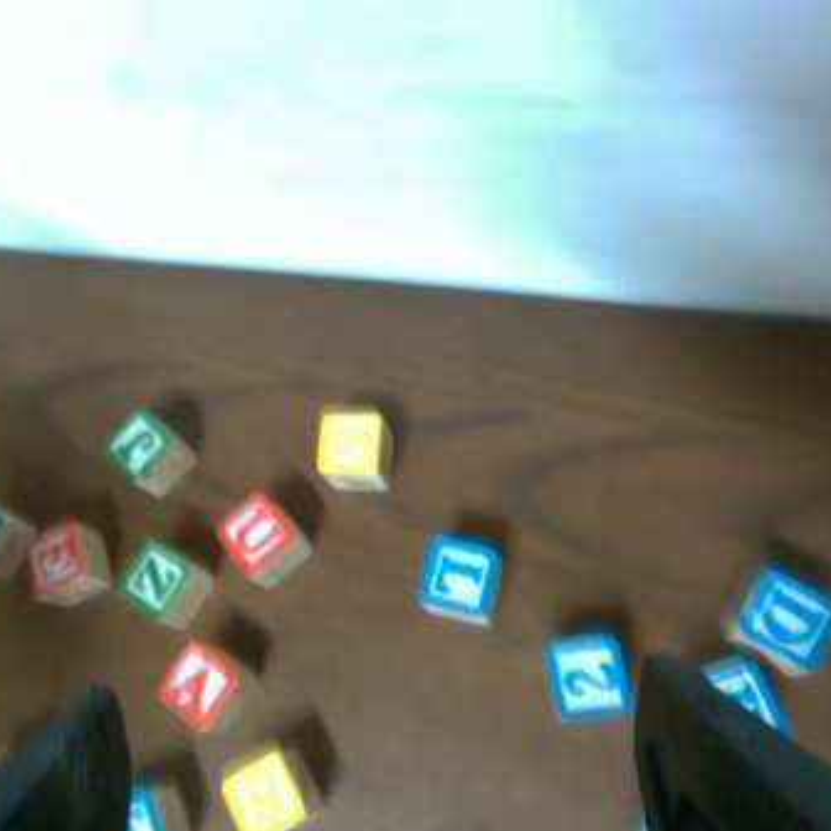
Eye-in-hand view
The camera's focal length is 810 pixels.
Is rightward gripper motion going to take it away from the green-lettered cube at [169, 582]?
Yes
Considering the location of the yellow-topped cube at [354, 434], what displacement along the camera's left/right, up/down and forward/back would the green-lettered cube at [169, 582] need to reach it?
89mm right, 71mm up, 3mm forward
